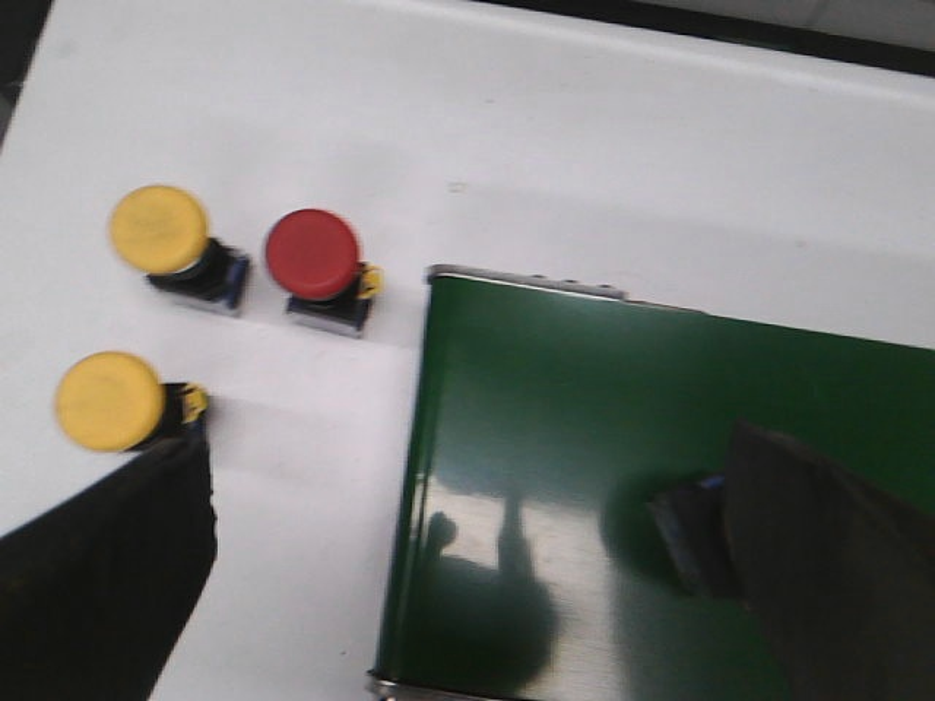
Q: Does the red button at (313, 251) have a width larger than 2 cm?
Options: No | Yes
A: Yes
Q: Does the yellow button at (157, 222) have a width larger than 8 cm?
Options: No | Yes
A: No
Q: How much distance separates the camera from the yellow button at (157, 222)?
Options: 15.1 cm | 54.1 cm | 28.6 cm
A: 28.6 cm
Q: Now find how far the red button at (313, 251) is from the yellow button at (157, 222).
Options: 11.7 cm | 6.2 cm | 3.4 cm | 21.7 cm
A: 6.2 cm
